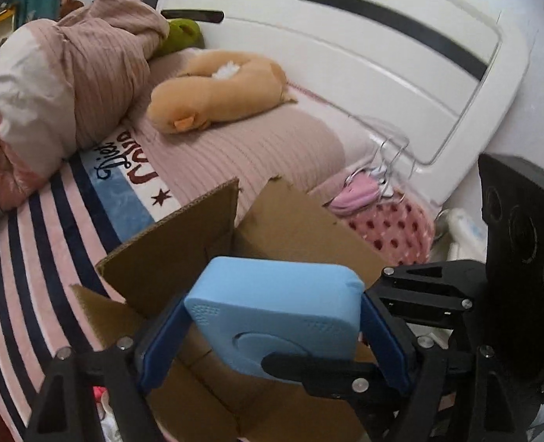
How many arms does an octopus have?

Eight

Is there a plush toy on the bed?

Yes, a plush toy is lying on the bed.

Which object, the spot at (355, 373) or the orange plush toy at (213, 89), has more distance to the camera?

orange plush toy at (213, 89)

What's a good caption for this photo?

Gripper holding an item over a box

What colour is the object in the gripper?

Light blue

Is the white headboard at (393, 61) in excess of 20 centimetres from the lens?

Yep

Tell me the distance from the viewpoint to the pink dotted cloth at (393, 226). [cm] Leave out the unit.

43.9

